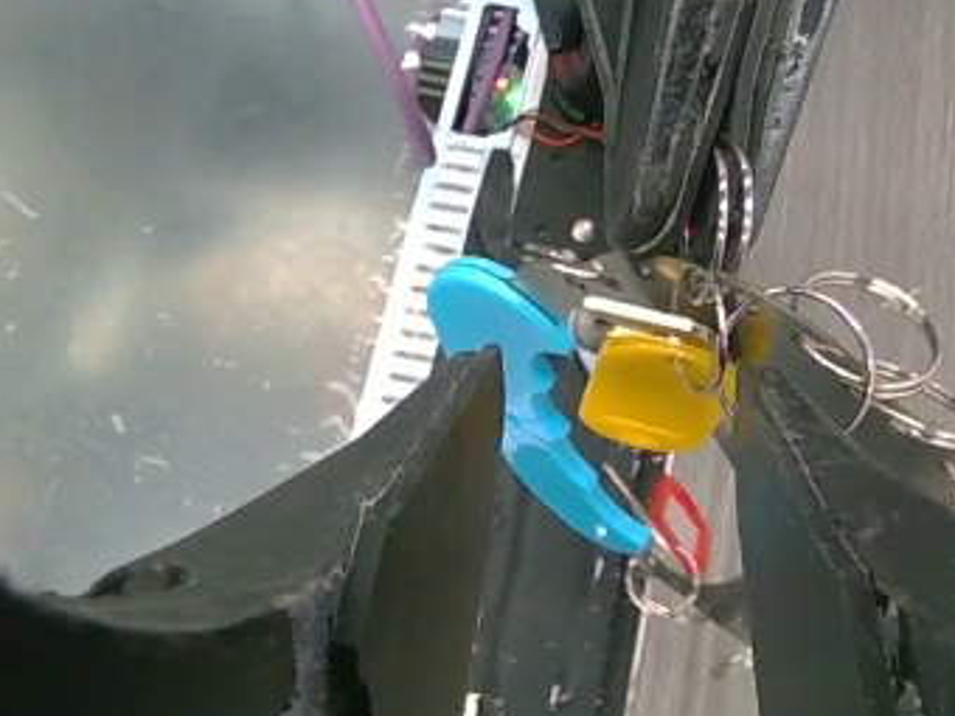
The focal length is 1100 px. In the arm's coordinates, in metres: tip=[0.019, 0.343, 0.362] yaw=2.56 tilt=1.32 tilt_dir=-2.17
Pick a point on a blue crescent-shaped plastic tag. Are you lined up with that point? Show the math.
Blue crescent-shaped plastic tag: at (481, 307)
Going straight down, the gripper lands at: (607, 408)
Offset right in the picture ≈ -0.021 m
Offset up in the picture ≈ 0.028 m
Picture right, in the arm's axes = (cos(yaw), sin(yaw)) = (cos(2.56), sin(2.56)) = (-0.836, 0.549)
Picture up, in the arm's axes = (-sin(yaw), cos(yaw)) = (-0.549, -0.836)
Move = offset right · picture right + offset up · picture up = -0.021 · (-0.836, 0.549) + 0.028 · (-0.549, -0.836) = (0.002, -0.035) m
Target = tip + move = (0.019, 0.343) + (0.002, -0.035) = (0.021, 0.308) m
Distance to move = √(0.002² + (-0.035)²) = 0.035 m
Lined up (within 0.02 m)? 0.035 ≥ 0.02, so no
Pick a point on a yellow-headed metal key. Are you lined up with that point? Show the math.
Yellow-headed metal key: at (658, 397)
Going straight down, the gripper lands at: (607, 408)
Offset right in the picture ≈ 0.007 m
Offset up in the picture ≈ 0.001 m
Picture right, in the arm's axes = (cos(yaw), sin(yaw)) = (cos(2.56), sin(2.56)) = (-0.836, 0.549)
Picture up, in the arm's axes = (-sin(yaw), cos(yaw)) = (-0.549, -0.836)
Move = offset right · picture right + offset up · picture up = 0.007 · (-0.836, 0.549) + 0.001 · (-0.549, -0.836) = (-0.006, 0.003) m
Target = tip + move = (0.019, 0.343) + (-0.006, 0.003) = (0.013, 0.346) m
Distance to move = √((-0.006)² + 0.003²) = 0.007 m
Lined up (within 0.02 m)? 0.007 < 0.02, so yes
